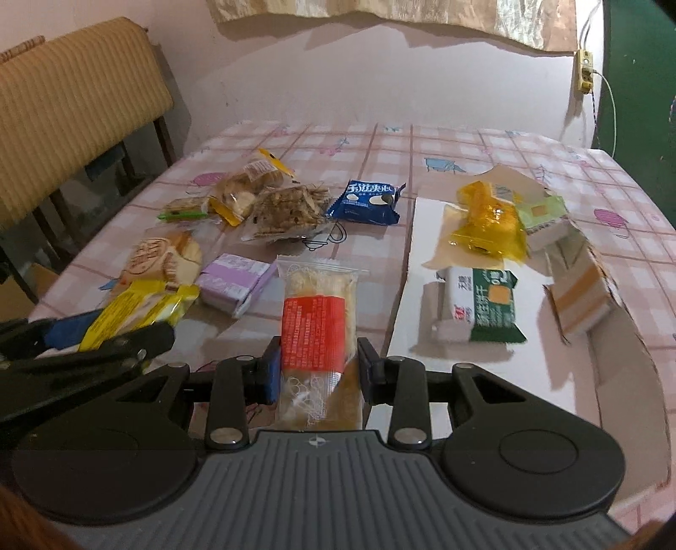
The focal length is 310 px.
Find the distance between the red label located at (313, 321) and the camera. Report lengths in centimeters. 13.5
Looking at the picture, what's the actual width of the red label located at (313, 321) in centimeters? 2.7
